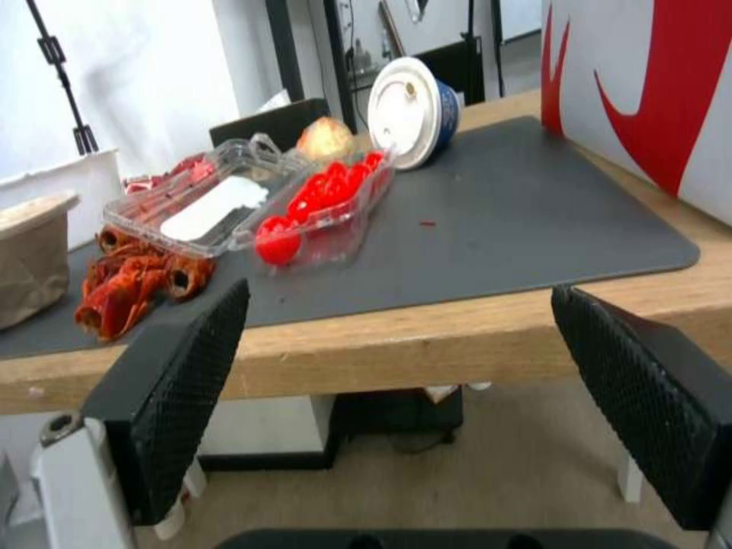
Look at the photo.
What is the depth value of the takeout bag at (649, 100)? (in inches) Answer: 8.8
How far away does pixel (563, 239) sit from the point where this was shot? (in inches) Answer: 8.7
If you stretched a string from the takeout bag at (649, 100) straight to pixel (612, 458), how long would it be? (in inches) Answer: 39.1
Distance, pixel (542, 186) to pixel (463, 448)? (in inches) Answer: 37.0
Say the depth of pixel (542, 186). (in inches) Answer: 11.5
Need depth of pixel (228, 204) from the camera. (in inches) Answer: 13.9
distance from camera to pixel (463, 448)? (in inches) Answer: 43.7
